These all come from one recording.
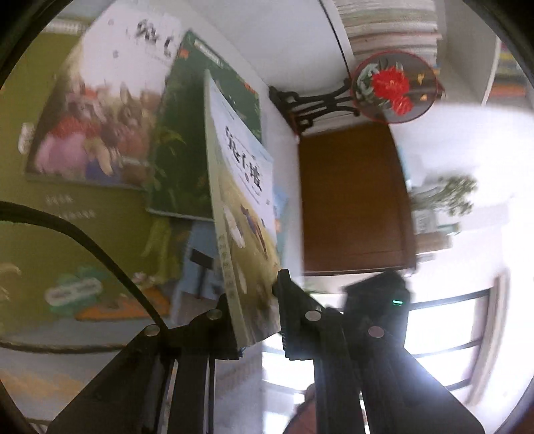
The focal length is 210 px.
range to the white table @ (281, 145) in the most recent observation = 34.5 centimetres
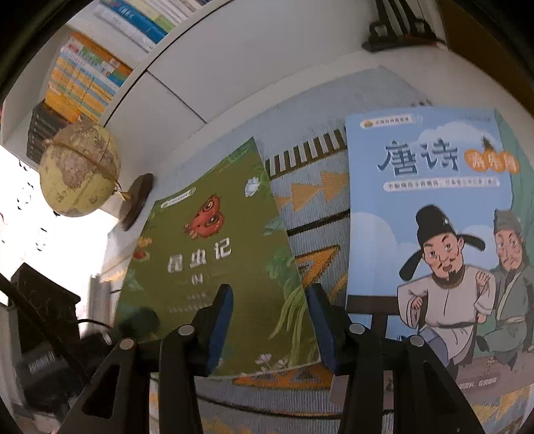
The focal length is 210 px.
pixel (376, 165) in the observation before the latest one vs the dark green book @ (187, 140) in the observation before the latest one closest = the dark green book @ (187, 140) in the observation before the latest one
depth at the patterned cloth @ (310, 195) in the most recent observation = 15.4 centimetres
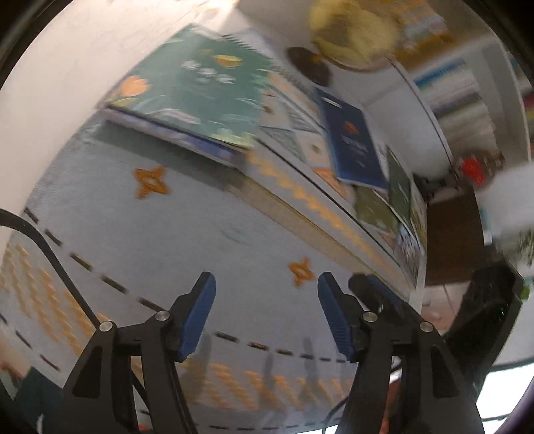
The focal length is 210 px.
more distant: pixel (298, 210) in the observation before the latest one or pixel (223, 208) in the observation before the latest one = pixel (223, 208) in the observation before the latest one
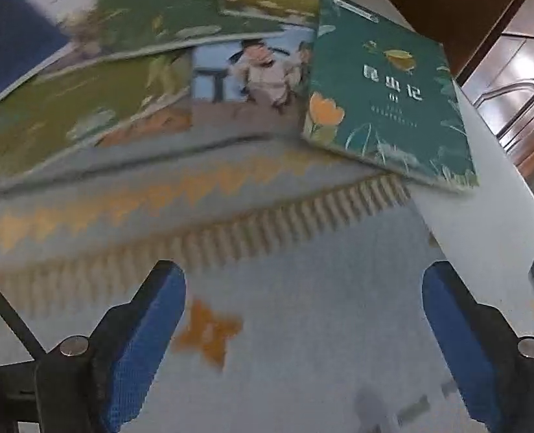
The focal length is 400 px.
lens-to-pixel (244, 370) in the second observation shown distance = 10.7 centimetres
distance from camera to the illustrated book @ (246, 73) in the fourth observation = 31.4 centimetres
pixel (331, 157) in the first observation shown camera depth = 45.8 centimetres
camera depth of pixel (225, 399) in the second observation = 10.9 centimetres
